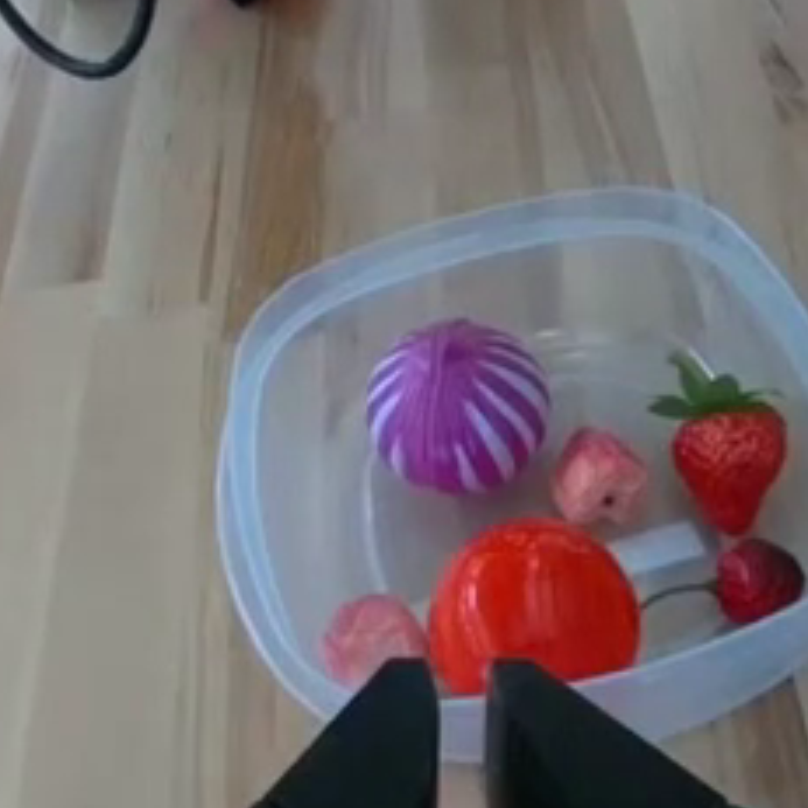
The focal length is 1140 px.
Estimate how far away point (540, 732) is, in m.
0.088
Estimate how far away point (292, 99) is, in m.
0.496
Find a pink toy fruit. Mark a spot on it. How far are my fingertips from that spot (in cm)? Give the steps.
Where the fingertips would meet: pixel (481, 720), depth: about 11.0 cm
Pink toy fruit: pixel (596, 470), depth: about 33.0 cm
Forward = object depth - fingertip depth = 33.0 - 11.0 = 22.0 cm
Right of the fingertips: about 5.4 cm
Down from the fingertips: about -3.4 cm
Total distance = sqrt(forward^2 + right^2 + down^2) = sqrt(22.0^2 + 5.4^2 + (-3.4)^2) = 22.9 cm
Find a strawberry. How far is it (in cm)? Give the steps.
Location: (729, 445)
Opposite edges: (687, 488), (741, 390)
Span in the image = sqrt((741 - 687)^2 + (488 - 390)^2) = 112 px
Physical span: about 3.3 cm
Depth = focal length * physical span / span in the image = 1140 * 3.3 / 112 = 33.6 cm
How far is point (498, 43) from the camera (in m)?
0.489
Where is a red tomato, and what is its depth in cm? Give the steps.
Location: (533, 599)
Opposite edges: (432, 616), (630, 589)
Span in the image = sqrt((630 - 432)^2 + (616 - 589)^2) = 200 px
Physical span: about 5.2 cm
Depth = focal length * physical span / span in the image = 1140 * 5.2 / 200 = 29.6 cm
